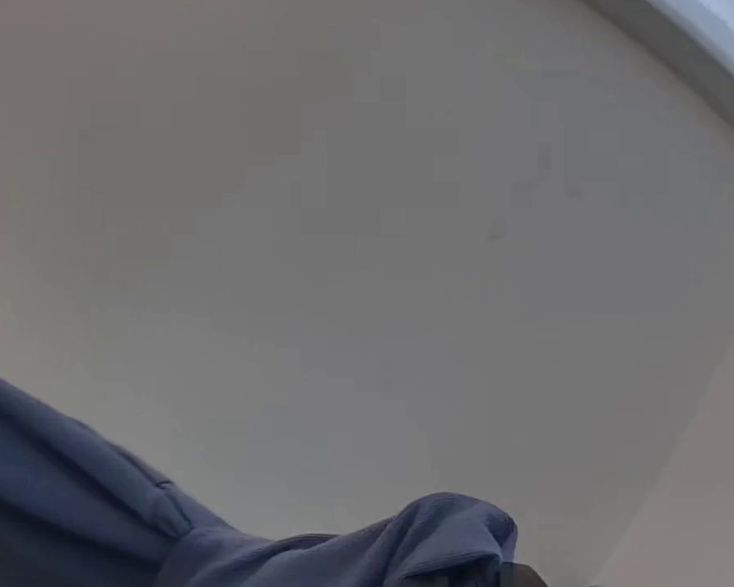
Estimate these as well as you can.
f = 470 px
**Question:** Where along the depth axis is pixel column 298, row 385, counting from the camera? Use mm.
**Answer:** 956 mm

**Question:** From pixel column 195, row 274, how far is pixel column 635, row 478? Use mm.
**Answer:** 1109 mm

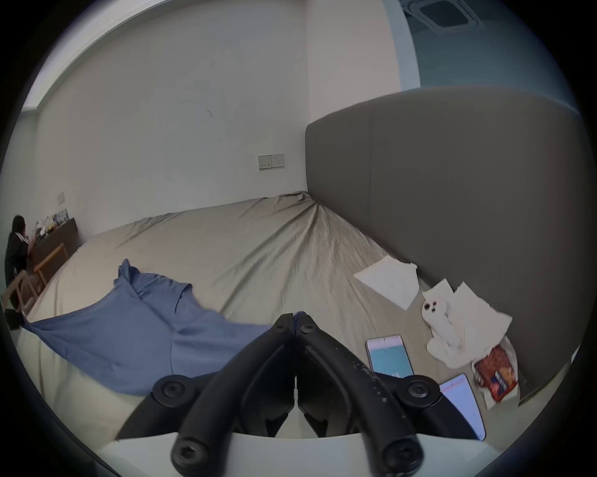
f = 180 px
**Question:** Where along the depth axis is pixel column 272, row 167, counting from the camera? Use mm.
**Answer:** 1143 mm

**Question:** From pixel column 339, row 304, how far is pixel column 272, row 167? Use mm.
**Answer:** 1045 mm

